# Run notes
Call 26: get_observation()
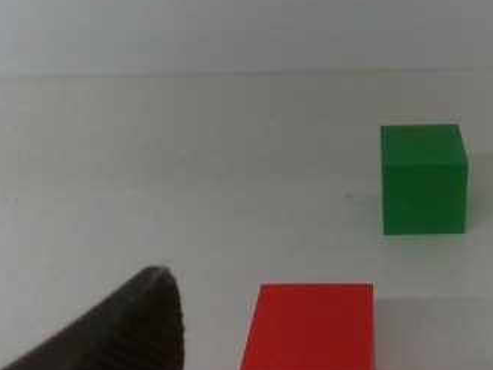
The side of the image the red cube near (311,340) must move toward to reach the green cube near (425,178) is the right.
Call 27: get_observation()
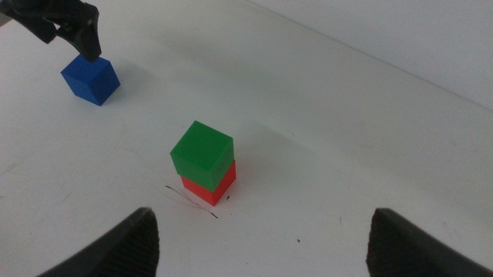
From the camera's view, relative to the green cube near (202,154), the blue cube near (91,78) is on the left.
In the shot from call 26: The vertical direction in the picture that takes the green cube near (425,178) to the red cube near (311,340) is down.
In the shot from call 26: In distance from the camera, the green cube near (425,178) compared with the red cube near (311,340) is farther.
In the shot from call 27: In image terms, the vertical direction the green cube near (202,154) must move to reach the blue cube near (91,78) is up.
